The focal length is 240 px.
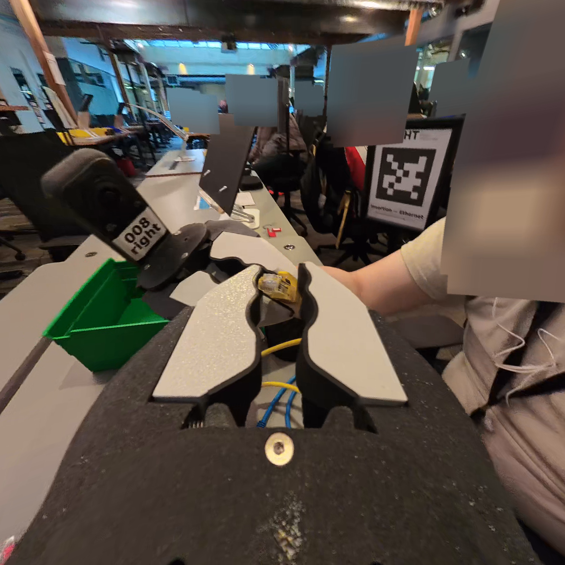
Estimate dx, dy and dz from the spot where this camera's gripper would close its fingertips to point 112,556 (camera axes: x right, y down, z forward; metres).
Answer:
(-0.025, 0.051, -0.107)

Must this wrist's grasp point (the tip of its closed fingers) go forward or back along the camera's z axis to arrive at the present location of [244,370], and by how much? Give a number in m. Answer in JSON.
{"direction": "back", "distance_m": 0.074}

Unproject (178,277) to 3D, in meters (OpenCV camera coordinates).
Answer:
(-0.079, -0.004, 0.182)

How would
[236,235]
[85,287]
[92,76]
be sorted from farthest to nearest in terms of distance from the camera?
[92,76]
[85,287]
[236,235]

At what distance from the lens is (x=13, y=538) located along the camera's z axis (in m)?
0.231

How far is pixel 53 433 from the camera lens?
30.8 centimetres

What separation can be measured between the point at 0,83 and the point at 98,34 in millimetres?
1965

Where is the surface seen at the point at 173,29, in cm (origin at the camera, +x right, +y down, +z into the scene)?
(-218.9, -507.1, 474.7)

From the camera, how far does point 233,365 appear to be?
0.234ft

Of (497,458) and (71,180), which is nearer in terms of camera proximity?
(71,180)

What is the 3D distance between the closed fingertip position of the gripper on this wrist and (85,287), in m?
0.416

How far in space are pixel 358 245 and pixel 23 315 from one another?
5.194ft

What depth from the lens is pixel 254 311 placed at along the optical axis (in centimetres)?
10.2

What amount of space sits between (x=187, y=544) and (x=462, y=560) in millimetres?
43

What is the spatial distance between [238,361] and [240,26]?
22.172 ft

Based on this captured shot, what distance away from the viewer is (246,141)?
26.80 inches

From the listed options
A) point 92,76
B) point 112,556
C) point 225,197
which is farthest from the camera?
point 92,76

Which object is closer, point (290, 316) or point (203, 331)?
point (203, 331)

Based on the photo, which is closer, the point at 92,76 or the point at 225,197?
the point at 225,197

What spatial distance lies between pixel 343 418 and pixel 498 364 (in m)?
0.390

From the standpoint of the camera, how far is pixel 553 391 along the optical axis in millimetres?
275

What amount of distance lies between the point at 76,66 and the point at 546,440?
303.71 inches

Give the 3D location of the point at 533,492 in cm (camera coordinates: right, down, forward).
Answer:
(31.9, 26.7, 30.1)

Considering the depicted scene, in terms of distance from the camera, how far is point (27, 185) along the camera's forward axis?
1018mm

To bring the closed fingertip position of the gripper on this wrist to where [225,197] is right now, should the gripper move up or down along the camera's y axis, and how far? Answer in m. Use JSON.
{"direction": "up", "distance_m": 0.270}

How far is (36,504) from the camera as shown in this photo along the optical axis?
0.825ft

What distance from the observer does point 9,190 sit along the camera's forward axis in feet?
3.143
